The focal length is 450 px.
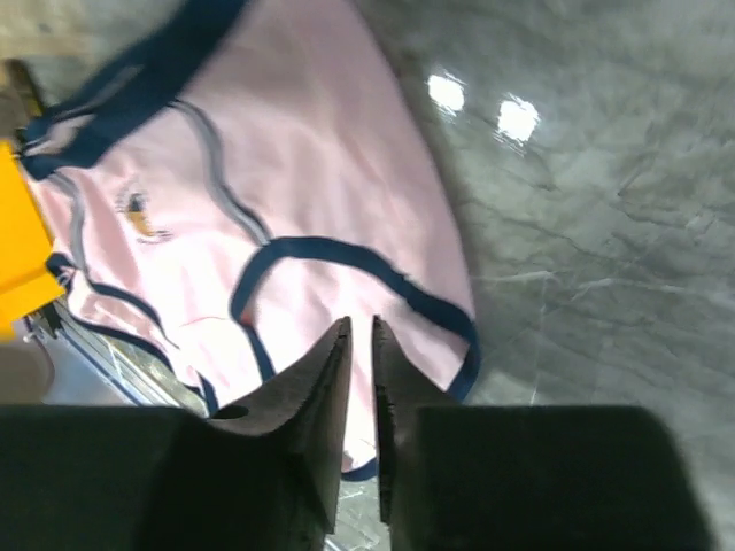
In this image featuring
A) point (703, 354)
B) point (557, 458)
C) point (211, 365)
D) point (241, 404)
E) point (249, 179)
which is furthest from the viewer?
point (211, 365)

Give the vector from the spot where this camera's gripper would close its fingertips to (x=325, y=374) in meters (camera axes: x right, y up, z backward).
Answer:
(-0.007, -0.006, 0.041)

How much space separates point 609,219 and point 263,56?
0.354 ft

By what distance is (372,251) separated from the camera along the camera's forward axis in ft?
0.48

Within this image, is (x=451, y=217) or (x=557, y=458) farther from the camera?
(x=451, y=217)

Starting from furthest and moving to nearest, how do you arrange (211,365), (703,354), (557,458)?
(211,365) → (703,354) → (557,458)

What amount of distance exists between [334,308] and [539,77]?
10.4 cm

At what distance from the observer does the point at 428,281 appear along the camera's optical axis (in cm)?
13.9

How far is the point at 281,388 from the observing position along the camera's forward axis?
3.52 inches

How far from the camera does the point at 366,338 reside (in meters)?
0.17

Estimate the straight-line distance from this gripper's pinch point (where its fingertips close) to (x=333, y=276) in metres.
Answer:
0.02

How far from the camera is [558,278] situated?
11.7cm

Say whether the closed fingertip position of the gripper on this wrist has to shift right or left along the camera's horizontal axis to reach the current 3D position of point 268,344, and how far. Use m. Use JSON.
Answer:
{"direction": "left", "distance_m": 0.045}

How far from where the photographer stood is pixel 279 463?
0.230 ft

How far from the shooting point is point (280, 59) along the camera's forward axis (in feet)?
0.43

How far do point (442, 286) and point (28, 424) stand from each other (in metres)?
0.11

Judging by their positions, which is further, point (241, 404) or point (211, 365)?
point (211, 365)

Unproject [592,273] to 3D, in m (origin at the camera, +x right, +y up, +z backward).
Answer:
(0.053, 0.000, -0.111)

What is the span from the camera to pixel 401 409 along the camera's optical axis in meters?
0.08

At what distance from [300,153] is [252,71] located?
1.15 inches

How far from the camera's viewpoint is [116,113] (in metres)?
0.19

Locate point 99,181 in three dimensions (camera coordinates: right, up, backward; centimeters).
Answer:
(-14.0, 4.6, -22.7)

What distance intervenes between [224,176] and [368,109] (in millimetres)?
73

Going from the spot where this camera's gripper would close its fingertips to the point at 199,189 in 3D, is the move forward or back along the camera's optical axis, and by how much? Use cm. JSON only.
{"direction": "forward", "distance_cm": 3.5}

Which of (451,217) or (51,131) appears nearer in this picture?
(451,217)

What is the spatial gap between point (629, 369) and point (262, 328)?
149 millimetres

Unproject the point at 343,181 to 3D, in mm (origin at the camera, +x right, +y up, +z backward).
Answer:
(-10, 28, -139)
